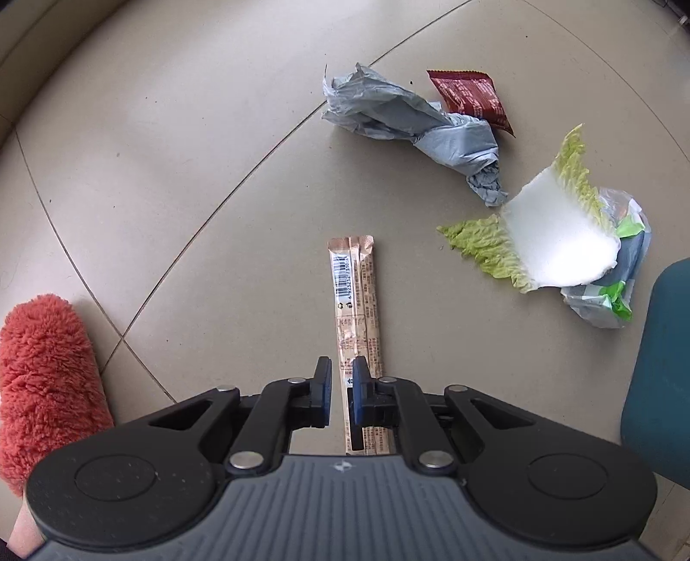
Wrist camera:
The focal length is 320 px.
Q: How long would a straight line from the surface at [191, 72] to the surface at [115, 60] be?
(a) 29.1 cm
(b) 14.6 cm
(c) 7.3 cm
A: b
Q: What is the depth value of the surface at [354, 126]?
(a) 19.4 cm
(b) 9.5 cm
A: a
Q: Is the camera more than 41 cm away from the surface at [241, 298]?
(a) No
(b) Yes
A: a
